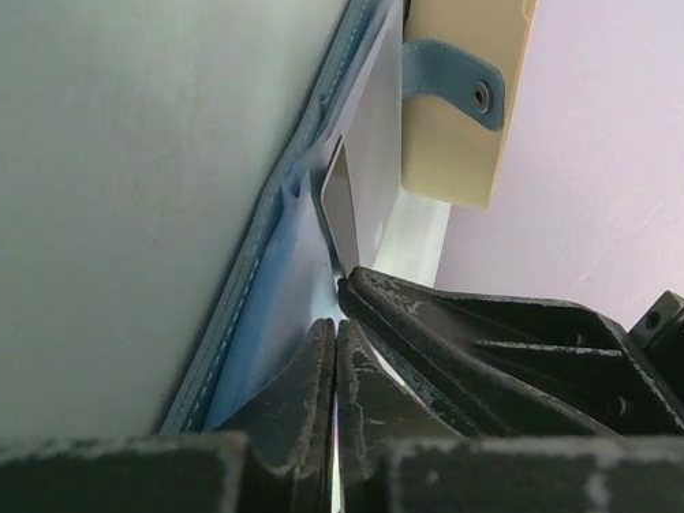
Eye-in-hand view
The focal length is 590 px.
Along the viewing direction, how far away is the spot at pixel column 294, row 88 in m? 0.128
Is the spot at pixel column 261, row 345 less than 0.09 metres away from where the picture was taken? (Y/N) N
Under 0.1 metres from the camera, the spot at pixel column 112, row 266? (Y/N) Y
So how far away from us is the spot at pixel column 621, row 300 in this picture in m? 0.668
